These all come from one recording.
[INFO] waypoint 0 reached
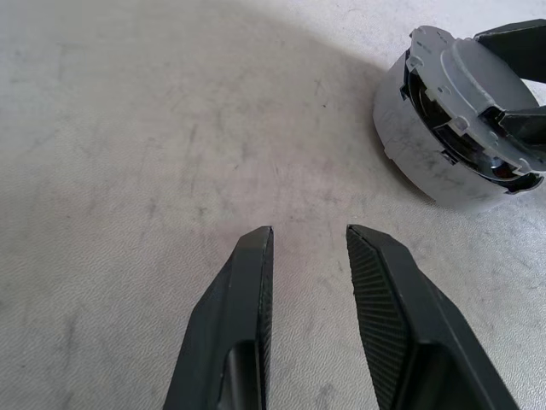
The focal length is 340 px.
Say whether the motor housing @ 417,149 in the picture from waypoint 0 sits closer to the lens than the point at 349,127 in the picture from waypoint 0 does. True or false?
True.
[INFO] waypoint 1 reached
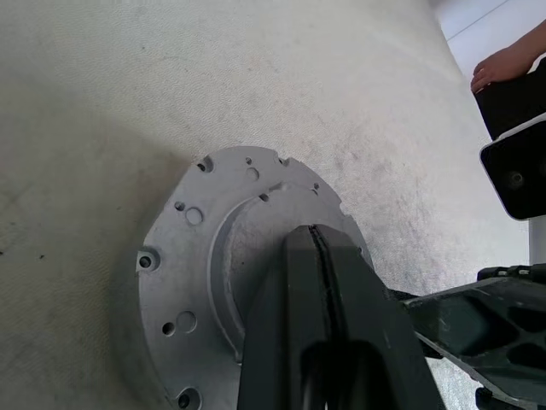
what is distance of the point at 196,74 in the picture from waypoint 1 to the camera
15 cm.
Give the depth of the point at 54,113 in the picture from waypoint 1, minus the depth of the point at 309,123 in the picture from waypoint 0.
-5 cm.
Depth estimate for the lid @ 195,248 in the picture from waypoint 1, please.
9 cm.
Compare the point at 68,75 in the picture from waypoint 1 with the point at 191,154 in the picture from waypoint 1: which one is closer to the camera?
The point at 68,75 in the picture from waypoint 1.
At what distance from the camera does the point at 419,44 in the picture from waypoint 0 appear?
15 cm.
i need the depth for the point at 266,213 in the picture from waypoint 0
13 cm.
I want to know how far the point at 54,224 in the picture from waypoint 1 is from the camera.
10 cm.
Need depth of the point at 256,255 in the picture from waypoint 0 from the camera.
8 cm.
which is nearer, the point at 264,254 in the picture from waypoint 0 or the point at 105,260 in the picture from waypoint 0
The point at 264,254 in the picture from waypoint 0.
